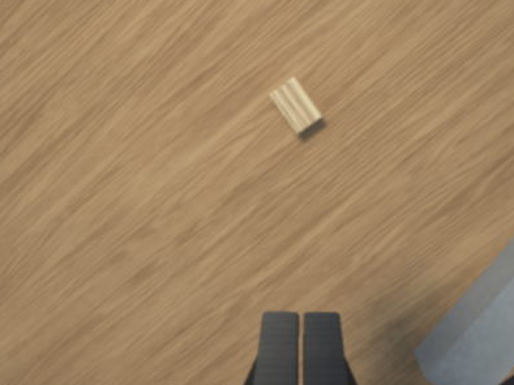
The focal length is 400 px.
Distance from the claw tips to the block at column 295, row 105 is estimated at 18.9 cm.
The gap between the jaw tips and the block at column 498, row 320 is about 24.0 cm.
The spot at column 123, row 262 sits 24.8 cm from the gripper's fingertips.
